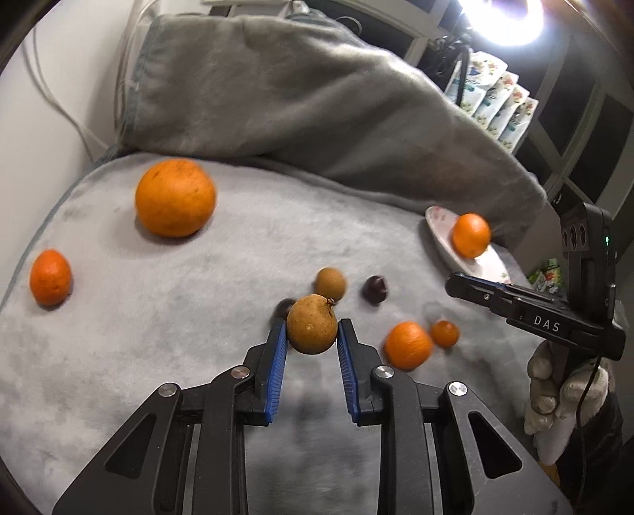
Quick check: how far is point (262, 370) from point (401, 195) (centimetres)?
36.1 cm
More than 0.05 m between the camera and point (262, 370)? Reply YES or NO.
YES
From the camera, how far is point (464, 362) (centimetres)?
19.1 cm
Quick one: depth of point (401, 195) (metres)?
0.364 m
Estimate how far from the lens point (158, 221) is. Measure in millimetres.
157 mm
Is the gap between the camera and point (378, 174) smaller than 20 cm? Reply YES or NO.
NO
